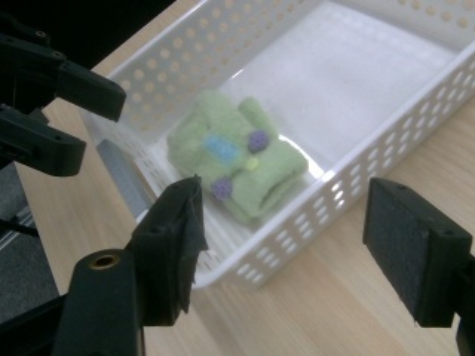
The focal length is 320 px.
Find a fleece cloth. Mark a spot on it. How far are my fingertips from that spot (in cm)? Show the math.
Where the fingertips would meet: pixel (280, 196), depth ≈ 11.2 cm
Fleece cloth: pixel (227, 149), depth ≈ 24.2 cm
Ahead = object depth − fingertip depth = 24.2 − 11.2 = 13.0 cm
Right of the fingertips ≈ -2.9 cm
Down from the fingertips ≈ -2.8 cm
Straight-line distance = √(ahead² + right² + down²) = √(13.0² + (-2.9)² + (-2.8)²) = 13.6 cm
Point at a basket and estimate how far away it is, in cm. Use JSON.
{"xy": [361, 70], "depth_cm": 29.3}
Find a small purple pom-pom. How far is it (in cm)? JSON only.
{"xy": [259, 137], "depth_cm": 24.3}
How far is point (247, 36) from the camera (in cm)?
32.4
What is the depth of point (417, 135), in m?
0.226
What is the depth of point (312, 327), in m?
0.211
